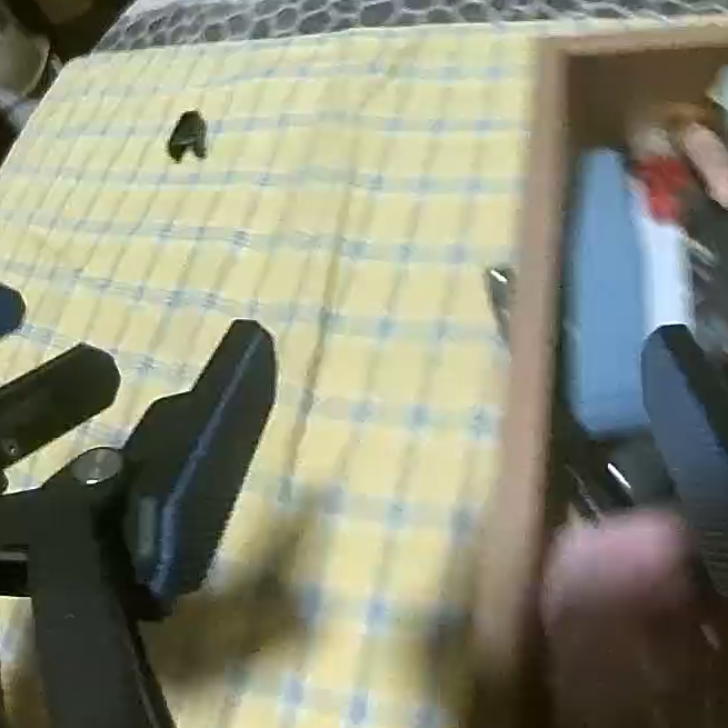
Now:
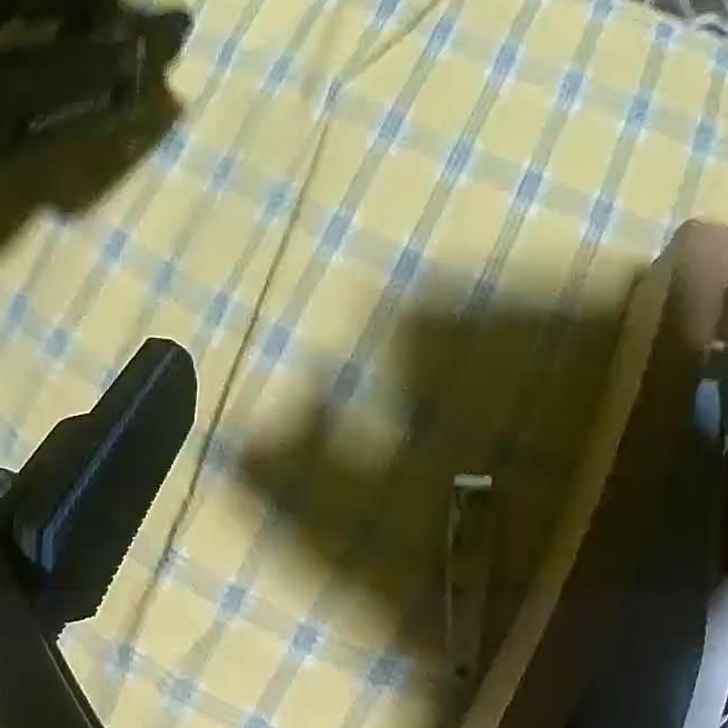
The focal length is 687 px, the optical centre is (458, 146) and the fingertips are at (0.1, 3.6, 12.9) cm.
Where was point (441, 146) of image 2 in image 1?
[426, 121]
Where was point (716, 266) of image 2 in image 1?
[552, 51]
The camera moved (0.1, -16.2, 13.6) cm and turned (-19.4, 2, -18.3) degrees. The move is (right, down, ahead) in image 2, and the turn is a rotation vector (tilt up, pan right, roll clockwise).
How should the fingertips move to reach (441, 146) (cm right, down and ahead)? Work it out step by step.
In image 1: (426, 121)
Lens distortion: small
Corrected for the turn = (426, 121) rotated by (19.4, -2, 18.3) degrees = (448, -134)
Disparity in y = -134 - 146 = -280 px
Pixels from centre = -134 - 146 = -280 px
Depth = (focal length · move down - pixels from centre · move ahead) / disparity = (687 · (-16.2) - (-280) · 13.6) / (-280) = (-11129.4 - (-3808)) / (-280) = -7321.4 / (-280) = 26.1 cm
Right of the camera = (x - centre x) · depth / focal length = (441 - 458) · 26.1 / 687 = -0.6 cm
Down from the camera = (y - centre y) · depth / focal length = (146 - 146) · 26.1 / 687 = 0.0 cm
From the fingertips = (right, down, depth) - fingertips = (-0.6, 0.0, 26.1) - (0.1, 3.6, 12.9) = (-0.7, -3.6, 13.2) cm
If I closed now, would that point be between the fingertips? no
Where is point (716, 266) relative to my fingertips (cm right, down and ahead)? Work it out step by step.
In image 1: (552, 51)
Lens distortion: noticeable, but triangulation still works here
Corrected for the turn = (552, 51) rotated by (19.4, -2, 18.3) degrees = (603, -166)
Disparity in y = -166 - 266 = -432 px
Pixels from centre = -166 - 146 = -312 px
Depth = (focal length · move down - pixels from centre · move ahead) / disparity = (687 · (-16.2) - (-312) · 13.6) / (-432) = (-11129.4 - (-4243.2)) / (-432) = -6886.2 / (-432) = 15.9 cm
Right of the camera ≈ 6.4 cm
Down from the camera ≈ 2.9 cm
From the fingertips = (right, down, depth) - fingertips = (6.4, 2.9, 15.9) - (0.1, 3.6, 12.9) = (6.3, -0.7, 3.0) cm
If I closed now, would that point be between the fingertips? no
